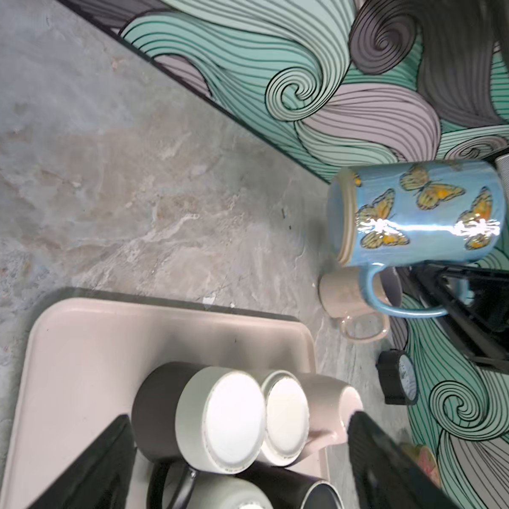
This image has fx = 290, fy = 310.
[request] Which side of the tray near <97, 343> would you tap to send it away from the middle of the picture, right or left?
[reply] right
[request] To reach the butterfly mug near <408, 213> from the image centre, should the gripper move away from or towards the image's right edge?
[reply] towards
[request] If a right-to-left scan line sweeps across the photo, does it pass the gripper after or before the butterfly mug near <408, 213>?
[reply] after
